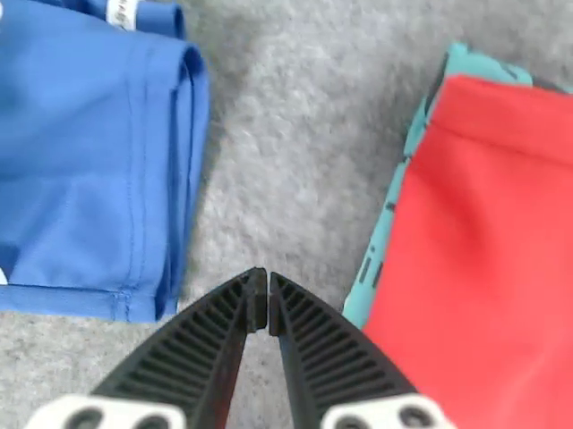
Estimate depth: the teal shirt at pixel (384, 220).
The camera is 18.0 cm from the teal shirt at pixel (384, 220).
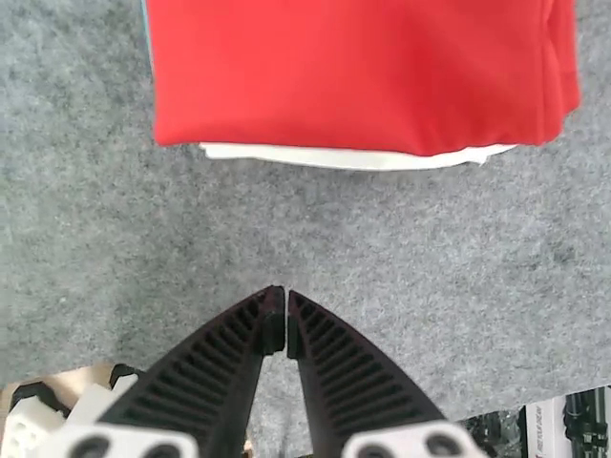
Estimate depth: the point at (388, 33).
The camera is 14.2 cm from the point at (388, 33).
